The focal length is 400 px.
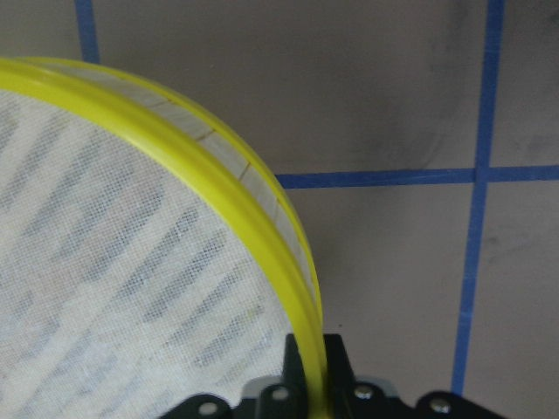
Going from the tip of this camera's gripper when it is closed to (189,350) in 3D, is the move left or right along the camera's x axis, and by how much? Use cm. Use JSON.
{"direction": "left", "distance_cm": 5.1}

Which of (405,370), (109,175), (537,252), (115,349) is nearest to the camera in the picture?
(109,175)

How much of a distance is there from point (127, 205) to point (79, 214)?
0.019 metres

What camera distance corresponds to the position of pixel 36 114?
13.4cm

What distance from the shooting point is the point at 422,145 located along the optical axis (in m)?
0.260

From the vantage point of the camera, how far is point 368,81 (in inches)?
9.78

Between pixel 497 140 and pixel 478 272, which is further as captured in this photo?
pixel 478 272

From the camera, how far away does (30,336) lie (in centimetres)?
17.6

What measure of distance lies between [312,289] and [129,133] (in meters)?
0.074

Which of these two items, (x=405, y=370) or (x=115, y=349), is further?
(x=405, y=370)

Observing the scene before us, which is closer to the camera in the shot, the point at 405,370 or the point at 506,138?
the point at 506,138

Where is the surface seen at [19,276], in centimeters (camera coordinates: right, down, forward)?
(-10.8, 2.8, 16.4)

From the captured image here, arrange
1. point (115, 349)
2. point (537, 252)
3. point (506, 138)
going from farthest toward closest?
1. point (537, 252)
2. point (506, 138)
3. point (115, 349)

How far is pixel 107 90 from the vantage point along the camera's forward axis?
0.352 ft

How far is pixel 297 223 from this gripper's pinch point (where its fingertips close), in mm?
54

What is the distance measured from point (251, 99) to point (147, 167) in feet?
0.410

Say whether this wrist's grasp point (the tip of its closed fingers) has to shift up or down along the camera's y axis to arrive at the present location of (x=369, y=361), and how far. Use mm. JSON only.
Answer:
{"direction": "down", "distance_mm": 57}

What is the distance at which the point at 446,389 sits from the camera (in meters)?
0.313

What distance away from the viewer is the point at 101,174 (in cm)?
14.2

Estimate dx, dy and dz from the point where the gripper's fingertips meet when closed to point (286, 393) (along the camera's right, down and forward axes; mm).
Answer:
(-10, -8, -48)

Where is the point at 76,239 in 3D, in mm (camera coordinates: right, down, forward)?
(-80, 13, 154)

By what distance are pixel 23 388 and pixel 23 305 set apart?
45 millimetres

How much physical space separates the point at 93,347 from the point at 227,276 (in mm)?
74

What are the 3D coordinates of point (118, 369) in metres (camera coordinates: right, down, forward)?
(-0.074, 0.072, 0.178)

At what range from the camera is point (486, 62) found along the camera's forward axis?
24.7cm

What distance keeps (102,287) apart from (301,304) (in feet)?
0.297

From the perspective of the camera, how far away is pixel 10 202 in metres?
0.148
